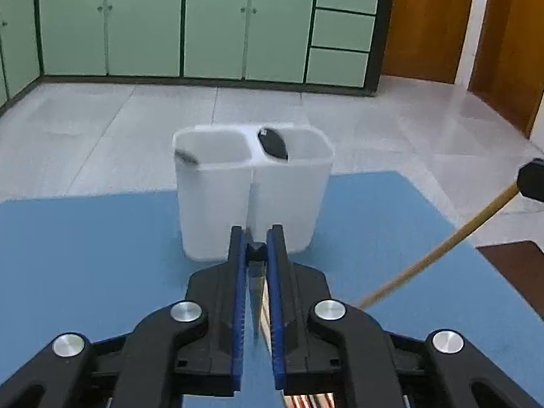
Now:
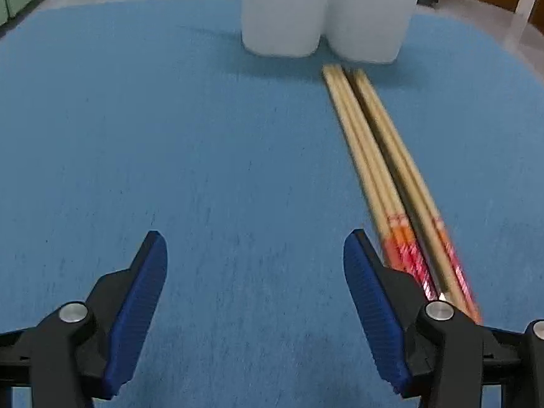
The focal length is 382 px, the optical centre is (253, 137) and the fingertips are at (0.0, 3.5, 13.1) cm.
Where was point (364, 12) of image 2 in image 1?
[279, 217]
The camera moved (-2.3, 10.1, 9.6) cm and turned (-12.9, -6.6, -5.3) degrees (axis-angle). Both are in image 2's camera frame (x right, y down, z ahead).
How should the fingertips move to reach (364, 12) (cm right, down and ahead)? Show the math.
Match in image 1: (279, 217)
Lens distortion: too large to triangulate
Depth: about 28.4 cm
Right of the camera: about 8.9 cm
Down from the camera: about -10.0 cm
Offset = (right, down, depth) - fingertips = (8.9, -10.0, 28.4) - (0.0, 3.5, 13.1) = (8.9, -13.5, 15.3) cm
Between the fingers? no
